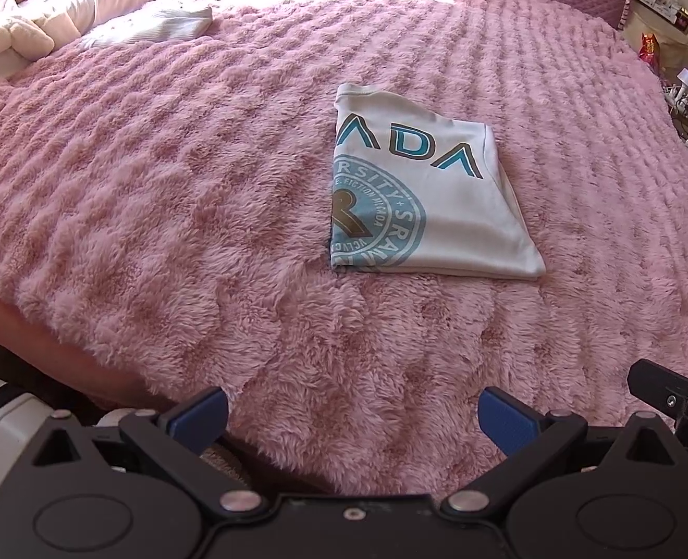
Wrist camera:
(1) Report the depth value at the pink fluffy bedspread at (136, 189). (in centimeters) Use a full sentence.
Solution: From the viewpoint of this photo, the pink fluffy bedspread at (136, 189) is 43.1 cm away.
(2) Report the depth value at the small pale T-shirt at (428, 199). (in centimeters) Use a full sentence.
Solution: From the viewpoint of this photo, the small pale T-shirt at (428, 199) is 46.2 cm away.
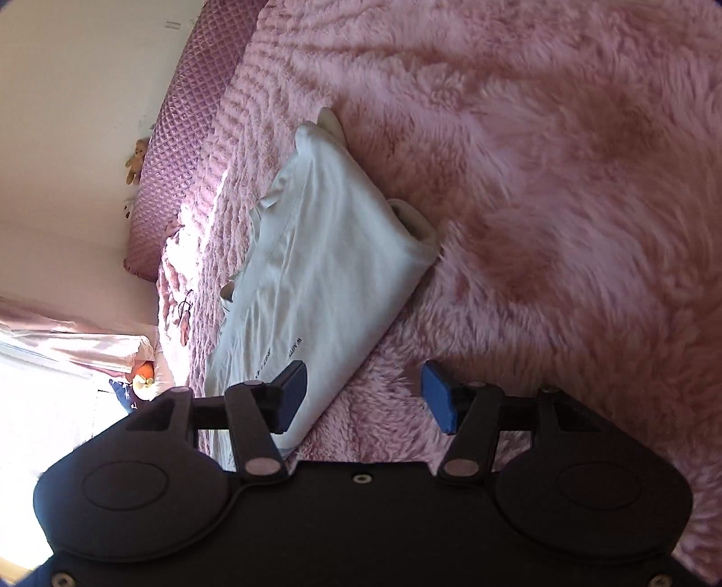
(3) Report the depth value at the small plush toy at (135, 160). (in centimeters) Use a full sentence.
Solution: From the viewpoint of this photo, the small plush toy at (135, 160) is 167.0 cm away.
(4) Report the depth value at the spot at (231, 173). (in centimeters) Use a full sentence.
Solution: From the viewpoint of this photo, the spot at (231, 173) is 106.9 cm away.
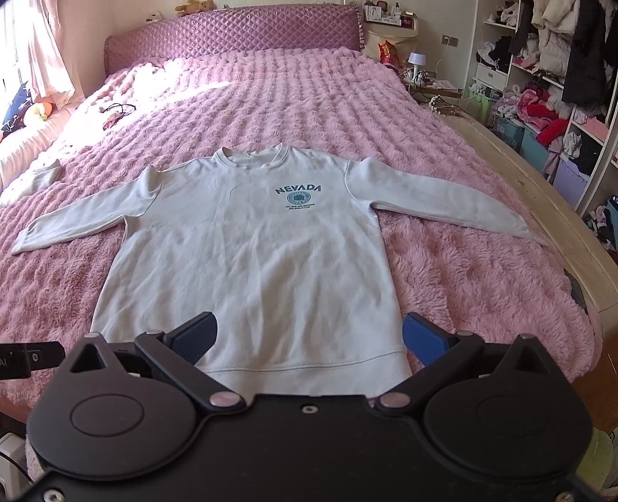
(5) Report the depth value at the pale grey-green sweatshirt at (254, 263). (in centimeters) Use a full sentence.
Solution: From the viewpoint of this photo, the pale grey-green sweatshirt at (254, 263) is 43.9 cm away.
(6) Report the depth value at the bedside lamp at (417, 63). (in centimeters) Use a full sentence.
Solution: From the viewpoint of this photo, the bedside lamp at (417, 63) is 131.7 cm away.
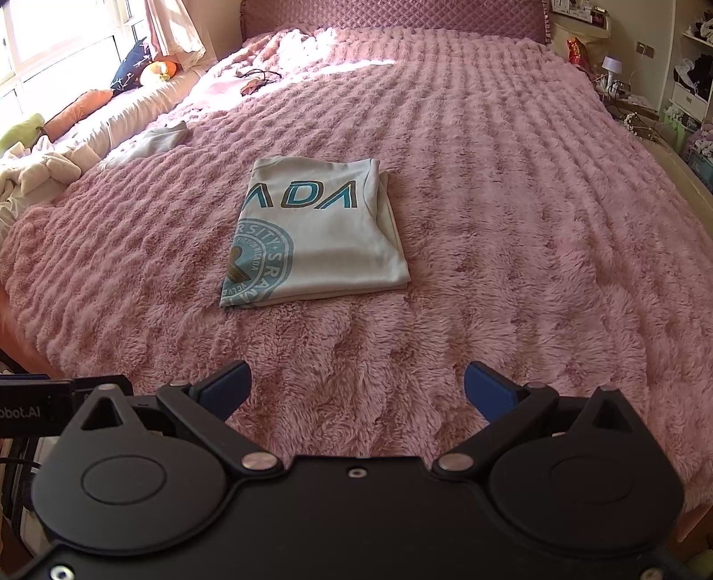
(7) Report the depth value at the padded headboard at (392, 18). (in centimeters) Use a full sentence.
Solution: From the viewpoint of this photo, the padded headboard at (392, 18) is 149.5 cm away.
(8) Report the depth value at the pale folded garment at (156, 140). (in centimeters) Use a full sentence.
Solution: From the viewpoint of this photo, the pale folded garment at (156, 140) is 83.8 cm away.
